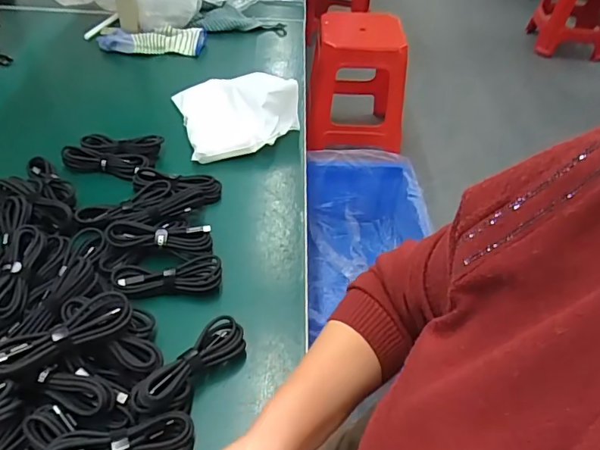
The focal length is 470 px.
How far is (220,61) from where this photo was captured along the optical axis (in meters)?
0.933

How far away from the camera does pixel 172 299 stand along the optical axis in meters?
0.494

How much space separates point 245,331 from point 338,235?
118.8cm

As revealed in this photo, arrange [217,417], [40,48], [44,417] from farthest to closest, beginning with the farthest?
[40,48]
[217,417]
[44,417]

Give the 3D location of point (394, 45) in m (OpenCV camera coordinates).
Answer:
(0.345, -0.655, 1.727)

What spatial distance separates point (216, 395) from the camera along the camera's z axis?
1.405 feet

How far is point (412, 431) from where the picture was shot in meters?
0.245

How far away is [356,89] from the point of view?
219.8 cm

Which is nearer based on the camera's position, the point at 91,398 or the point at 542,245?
the point at 542,245

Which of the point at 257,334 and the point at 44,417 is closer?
the point at 44,417

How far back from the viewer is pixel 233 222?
1.880 feet

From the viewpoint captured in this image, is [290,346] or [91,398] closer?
[91,398]

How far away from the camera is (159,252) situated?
515 mm

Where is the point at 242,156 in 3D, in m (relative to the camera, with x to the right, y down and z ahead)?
(-0.081, -0.097, 0.669)

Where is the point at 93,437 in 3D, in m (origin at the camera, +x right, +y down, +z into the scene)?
(-0.156, 0.160, 0.357)

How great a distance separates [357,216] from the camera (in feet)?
5.440

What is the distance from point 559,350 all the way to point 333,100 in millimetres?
2111

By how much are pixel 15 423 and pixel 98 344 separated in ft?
0.266

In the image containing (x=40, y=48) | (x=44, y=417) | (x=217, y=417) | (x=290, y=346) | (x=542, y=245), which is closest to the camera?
(x=542, y=245)

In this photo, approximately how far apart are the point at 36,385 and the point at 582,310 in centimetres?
39.0

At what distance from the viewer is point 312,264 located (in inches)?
58.86

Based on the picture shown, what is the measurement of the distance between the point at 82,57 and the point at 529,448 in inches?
36.13

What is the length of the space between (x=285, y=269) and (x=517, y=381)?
1.111 feet
